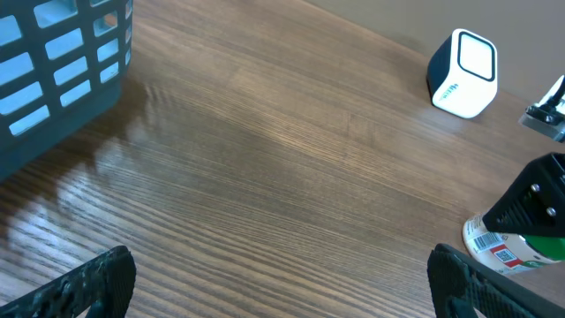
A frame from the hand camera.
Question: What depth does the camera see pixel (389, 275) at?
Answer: 26.8 cm

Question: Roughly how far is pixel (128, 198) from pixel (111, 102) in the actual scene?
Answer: 10.2 cm

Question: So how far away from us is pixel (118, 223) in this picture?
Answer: 22.0 cm

